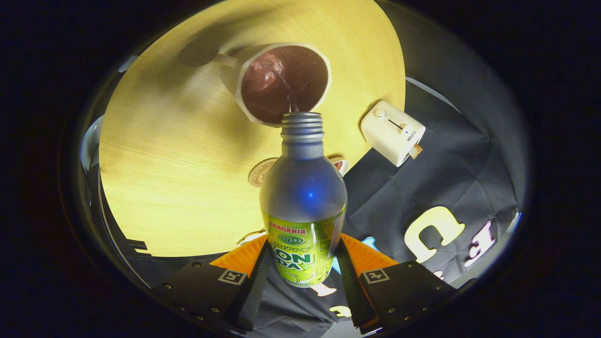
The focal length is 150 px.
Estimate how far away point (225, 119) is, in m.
0.207
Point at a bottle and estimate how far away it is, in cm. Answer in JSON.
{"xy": [303, 188], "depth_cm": 8.5}
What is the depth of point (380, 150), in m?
0.472
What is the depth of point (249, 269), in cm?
8.0
